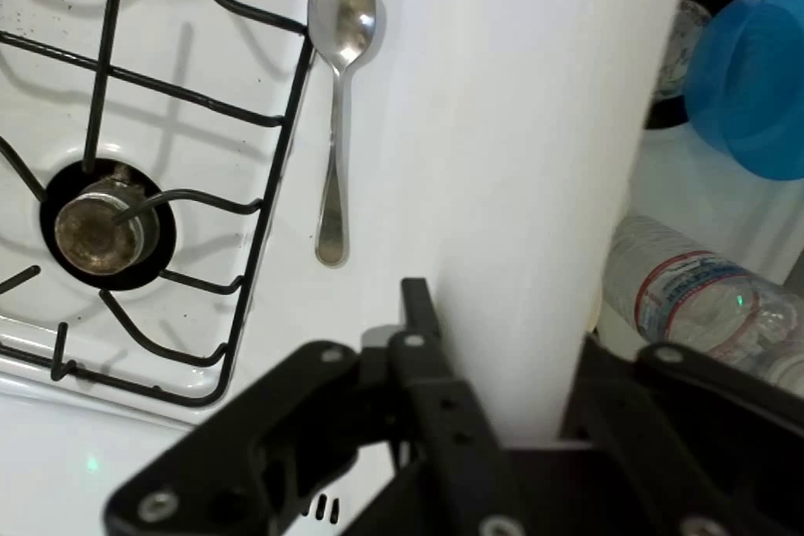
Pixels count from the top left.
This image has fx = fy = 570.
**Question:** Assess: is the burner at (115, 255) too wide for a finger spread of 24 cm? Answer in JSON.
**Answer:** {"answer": false}

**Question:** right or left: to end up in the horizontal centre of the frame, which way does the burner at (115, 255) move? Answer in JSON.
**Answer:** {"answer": "right"}

